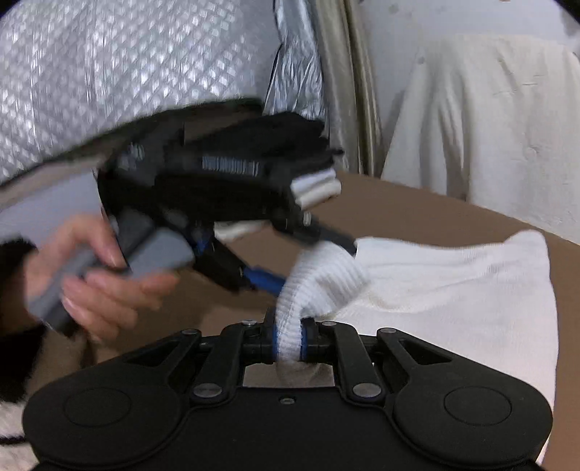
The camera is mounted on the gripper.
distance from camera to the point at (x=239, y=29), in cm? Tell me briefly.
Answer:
Seen from the camera, the point at (x=239, y=29) lies at a depth of 86.4 cm.
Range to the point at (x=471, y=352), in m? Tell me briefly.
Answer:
From the viewpoint of this photo, the point at (x=471, y=352) is 0.172 m away.
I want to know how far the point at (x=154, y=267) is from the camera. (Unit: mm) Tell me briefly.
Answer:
Looking through the camera, the point at (x=154, y=267) is about 164 mm away.
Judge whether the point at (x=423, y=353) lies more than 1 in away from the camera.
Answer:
yes
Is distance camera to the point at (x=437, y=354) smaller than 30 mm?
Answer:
no
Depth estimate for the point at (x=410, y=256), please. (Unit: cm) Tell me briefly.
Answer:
The distance between the lens and the point at (x=410, y=256) is 29.4 cm.
